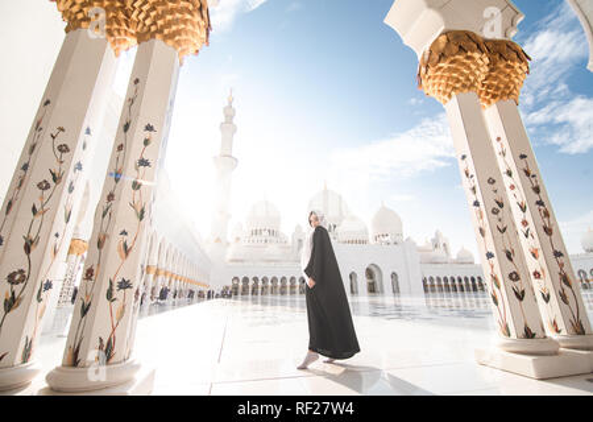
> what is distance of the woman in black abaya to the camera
Roughly 377 cm.
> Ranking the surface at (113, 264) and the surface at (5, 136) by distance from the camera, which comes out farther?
The surface at (5, 136).
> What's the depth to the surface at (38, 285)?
Roughly 279 cm.
